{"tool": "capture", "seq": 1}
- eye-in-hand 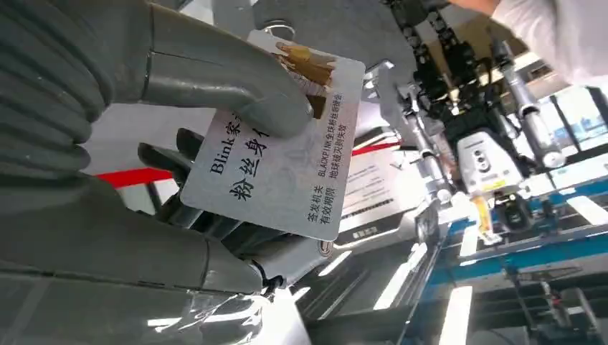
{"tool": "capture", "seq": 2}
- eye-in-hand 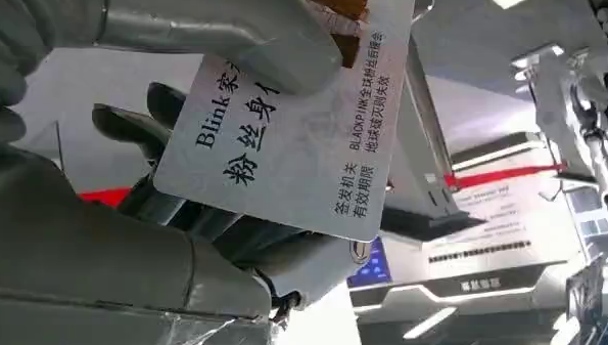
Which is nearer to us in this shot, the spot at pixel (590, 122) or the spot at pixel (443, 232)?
The spot at pixel (443, 232)

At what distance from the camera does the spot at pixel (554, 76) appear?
~2.91 meters

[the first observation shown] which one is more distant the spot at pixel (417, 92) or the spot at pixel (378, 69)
The spot at pixel (378, 69)

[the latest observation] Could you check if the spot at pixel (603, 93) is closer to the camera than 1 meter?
Nope

